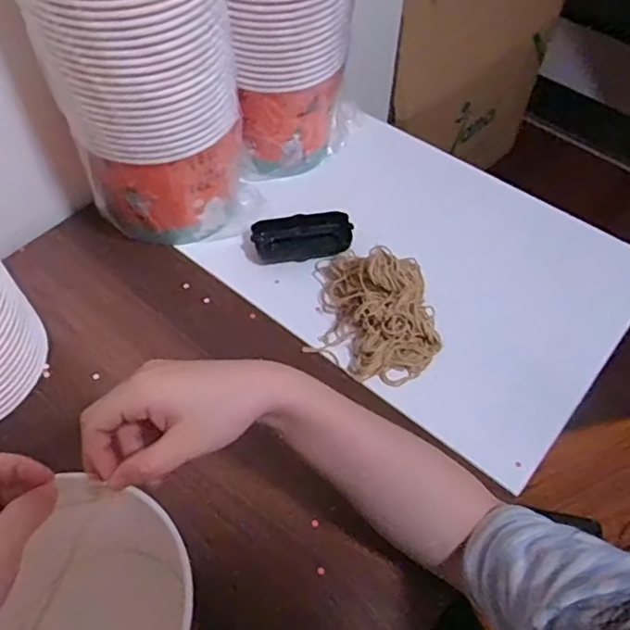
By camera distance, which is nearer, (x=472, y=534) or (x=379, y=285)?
(x=472, y=534)

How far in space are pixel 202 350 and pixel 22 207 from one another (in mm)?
507

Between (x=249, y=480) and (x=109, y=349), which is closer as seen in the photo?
(x=249, y=480)

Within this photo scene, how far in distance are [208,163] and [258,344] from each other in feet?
0.618

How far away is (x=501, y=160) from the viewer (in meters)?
1.704

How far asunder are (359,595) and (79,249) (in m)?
0.468

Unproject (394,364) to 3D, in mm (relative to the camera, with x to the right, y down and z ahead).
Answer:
(78, 49, 565)

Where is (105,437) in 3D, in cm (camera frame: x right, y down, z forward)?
(-12.0, 7.0, 32.9)

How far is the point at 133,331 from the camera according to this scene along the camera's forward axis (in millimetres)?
589

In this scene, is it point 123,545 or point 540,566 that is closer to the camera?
point 540,566

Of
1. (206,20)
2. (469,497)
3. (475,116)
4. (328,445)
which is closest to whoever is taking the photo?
(328,445)

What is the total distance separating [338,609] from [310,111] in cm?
50.1

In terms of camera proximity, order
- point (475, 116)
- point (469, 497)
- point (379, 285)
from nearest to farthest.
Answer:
1. point (469, 497)
2. point (379, 285)
3. point (475, 116)

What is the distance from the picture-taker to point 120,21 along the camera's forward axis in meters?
0.432

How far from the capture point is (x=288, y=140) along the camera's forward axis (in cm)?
67.5

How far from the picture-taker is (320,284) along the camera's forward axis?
2.047 feet

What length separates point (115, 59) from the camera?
454 mm

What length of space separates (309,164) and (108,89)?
29.7cm

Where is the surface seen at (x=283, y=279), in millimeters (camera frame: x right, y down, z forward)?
(-35, -39, 631)

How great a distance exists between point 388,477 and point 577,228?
1.561ft

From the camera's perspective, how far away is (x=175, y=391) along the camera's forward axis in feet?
1.086

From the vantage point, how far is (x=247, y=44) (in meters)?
0.557

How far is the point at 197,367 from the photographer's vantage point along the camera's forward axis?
34.1cm
